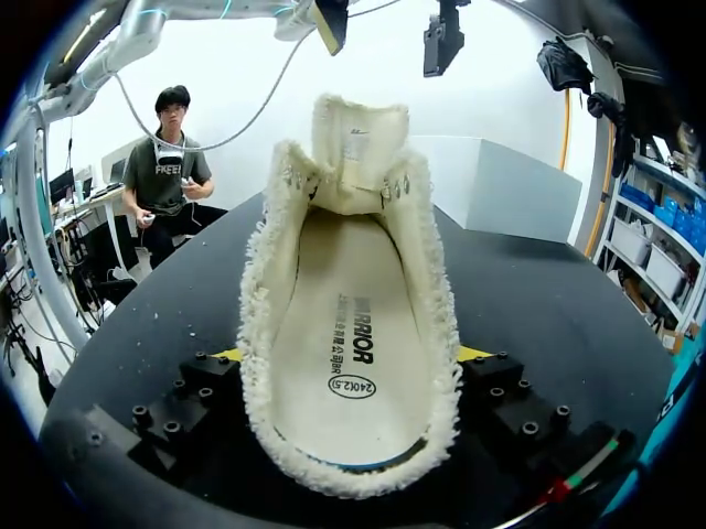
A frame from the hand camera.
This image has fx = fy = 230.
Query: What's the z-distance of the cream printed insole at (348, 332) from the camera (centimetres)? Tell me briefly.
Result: The cream printed insole at (348, 332) has a depth from the camera of 10.8 cm.
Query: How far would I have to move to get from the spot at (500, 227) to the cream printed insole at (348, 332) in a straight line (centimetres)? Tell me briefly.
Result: The distance from the spot at (500, 227) to the cream printed insole at (348, 332) is 33.5 cm.
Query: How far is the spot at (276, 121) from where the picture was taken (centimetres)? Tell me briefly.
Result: Relative to the camera, the spot at (276, 121) sits at a depth of 128.9 cm.
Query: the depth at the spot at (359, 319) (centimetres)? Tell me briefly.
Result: The distance from the camera to the spot at (359, 319) is 11.6 cm.
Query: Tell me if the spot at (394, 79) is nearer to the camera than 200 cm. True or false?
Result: true
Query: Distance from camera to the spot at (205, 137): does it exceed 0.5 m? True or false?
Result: true
